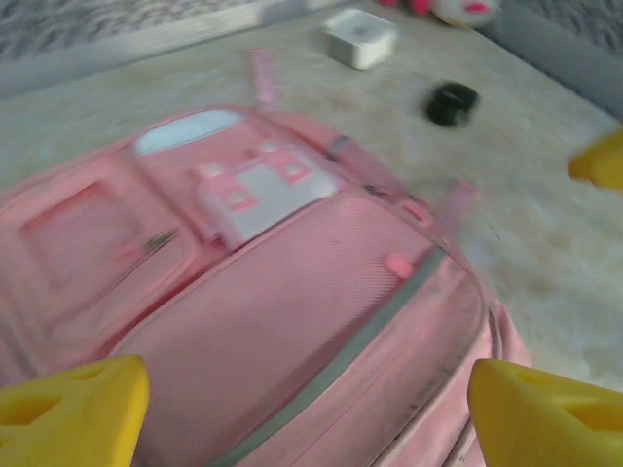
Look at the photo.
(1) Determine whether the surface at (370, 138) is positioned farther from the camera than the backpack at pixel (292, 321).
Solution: yes
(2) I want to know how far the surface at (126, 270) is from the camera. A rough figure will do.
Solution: Around 25cm.
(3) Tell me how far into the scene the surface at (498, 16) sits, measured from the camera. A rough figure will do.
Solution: 68cm, roughly.
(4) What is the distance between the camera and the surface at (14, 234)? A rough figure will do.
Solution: Looks like 28cm.
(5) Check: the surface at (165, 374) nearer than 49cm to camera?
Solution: yes
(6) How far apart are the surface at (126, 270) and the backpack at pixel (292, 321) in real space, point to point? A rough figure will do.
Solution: Just about 12cm.
